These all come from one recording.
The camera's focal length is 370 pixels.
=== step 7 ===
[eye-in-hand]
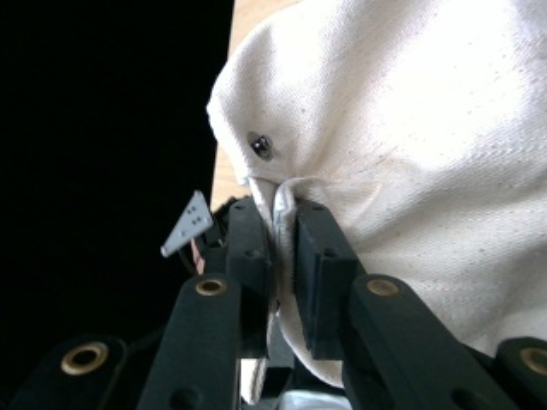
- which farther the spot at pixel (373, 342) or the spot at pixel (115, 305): The spot at pixel (115, 305).
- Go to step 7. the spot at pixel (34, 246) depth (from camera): 40 inches.
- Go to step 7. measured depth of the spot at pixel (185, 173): 49 inches.
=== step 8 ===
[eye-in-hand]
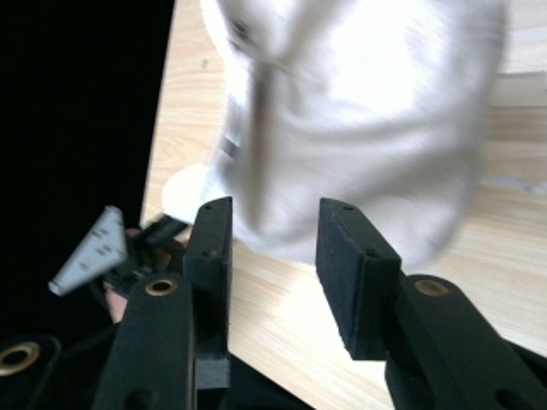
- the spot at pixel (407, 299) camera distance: 3 inches.
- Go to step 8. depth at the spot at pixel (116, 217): 13 inches.
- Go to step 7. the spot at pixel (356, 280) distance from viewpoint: 3 inches.
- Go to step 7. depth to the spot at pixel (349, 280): 3 inches.
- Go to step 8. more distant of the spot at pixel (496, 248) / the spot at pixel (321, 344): The spot at pixel (321, 344).
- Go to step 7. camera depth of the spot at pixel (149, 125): 45 inches.
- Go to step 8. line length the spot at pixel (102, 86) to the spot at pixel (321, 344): 36 inches.
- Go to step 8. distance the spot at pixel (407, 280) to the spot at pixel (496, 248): 10 inches.
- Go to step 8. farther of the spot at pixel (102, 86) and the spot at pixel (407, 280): The spot at pixel (102, 86).
